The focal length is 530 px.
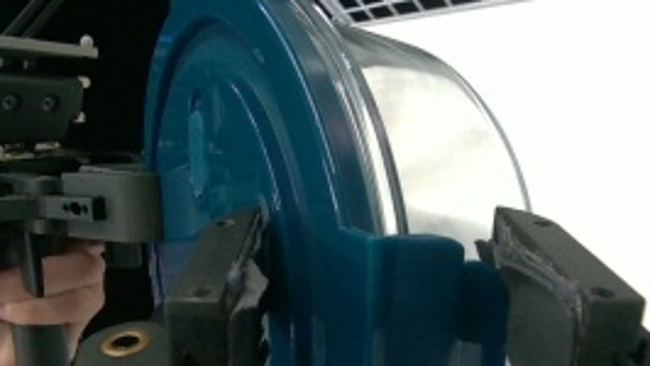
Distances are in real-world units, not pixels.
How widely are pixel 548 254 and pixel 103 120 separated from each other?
3.729ft

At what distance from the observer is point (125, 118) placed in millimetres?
1125

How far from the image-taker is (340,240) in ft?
0.278

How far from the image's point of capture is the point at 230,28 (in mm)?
124

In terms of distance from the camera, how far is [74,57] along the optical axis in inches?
10.46

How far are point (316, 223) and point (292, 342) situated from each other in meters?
0.025

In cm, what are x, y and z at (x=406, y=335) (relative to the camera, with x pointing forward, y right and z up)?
(8.0, 1.3, -2.4)

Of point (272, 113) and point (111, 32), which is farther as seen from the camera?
point (111, 32)

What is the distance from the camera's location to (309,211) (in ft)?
0.303

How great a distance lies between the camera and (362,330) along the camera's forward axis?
0.081 m

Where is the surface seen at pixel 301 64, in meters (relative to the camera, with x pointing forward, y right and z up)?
(0.095, -0.004, 0.021)

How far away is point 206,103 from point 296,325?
80 millimetres

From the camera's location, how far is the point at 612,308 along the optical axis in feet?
0.222

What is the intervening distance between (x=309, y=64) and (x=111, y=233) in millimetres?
123

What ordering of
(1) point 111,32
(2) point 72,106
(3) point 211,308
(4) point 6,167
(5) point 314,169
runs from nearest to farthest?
(3) point 211,308 → (5) point 314,169 → (4) point 6,167 → (2) point 72,106 → (1) point 111,32

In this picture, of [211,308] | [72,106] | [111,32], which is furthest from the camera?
[111,32]

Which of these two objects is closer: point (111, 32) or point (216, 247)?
point (216, 247)

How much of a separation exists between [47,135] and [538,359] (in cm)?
25.5

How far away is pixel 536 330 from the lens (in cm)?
8.0

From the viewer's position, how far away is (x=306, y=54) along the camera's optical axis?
0.096 meters

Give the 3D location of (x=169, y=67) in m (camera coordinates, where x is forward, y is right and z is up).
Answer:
(0.180, -0.051, 0.038)

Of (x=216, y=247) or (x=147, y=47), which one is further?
(x=147, y=47)

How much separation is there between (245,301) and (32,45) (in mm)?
225
